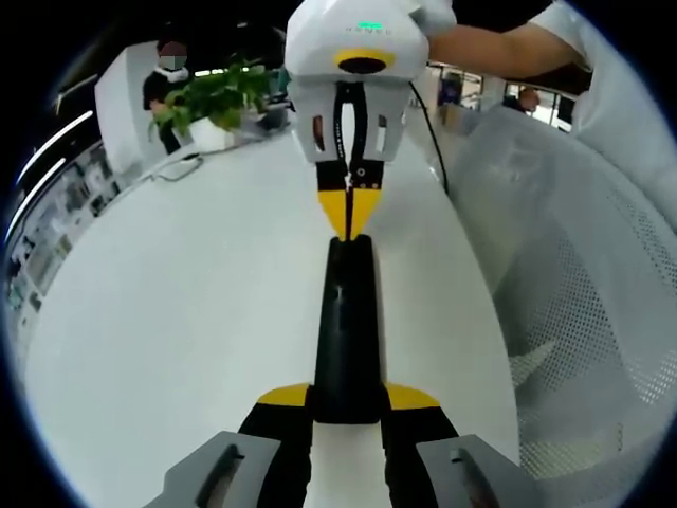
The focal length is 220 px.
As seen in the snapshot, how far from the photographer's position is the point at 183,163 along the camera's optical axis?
53.3 cm

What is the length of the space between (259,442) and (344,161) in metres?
0.169

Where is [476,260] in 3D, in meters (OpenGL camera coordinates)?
(0.123, 0.012, -0.193)

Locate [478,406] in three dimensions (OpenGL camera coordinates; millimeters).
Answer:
(83, -86, -108)

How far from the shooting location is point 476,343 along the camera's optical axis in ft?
0.454

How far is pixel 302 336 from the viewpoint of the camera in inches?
5.94

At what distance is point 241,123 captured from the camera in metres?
0.471

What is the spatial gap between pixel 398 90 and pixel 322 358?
0.188 m

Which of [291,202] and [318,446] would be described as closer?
[318,446]

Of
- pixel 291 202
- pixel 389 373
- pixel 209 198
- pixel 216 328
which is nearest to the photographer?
pixel 389 373

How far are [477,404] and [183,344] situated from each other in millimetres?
224

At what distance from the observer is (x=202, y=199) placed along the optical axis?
0.309m

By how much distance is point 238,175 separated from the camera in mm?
363

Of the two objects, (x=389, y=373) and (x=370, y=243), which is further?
(x=370, y=243)

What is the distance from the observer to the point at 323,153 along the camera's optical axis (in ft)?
0.465

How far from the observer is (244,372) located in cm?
13.2

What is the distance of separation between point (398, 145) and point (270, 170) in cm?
29.3
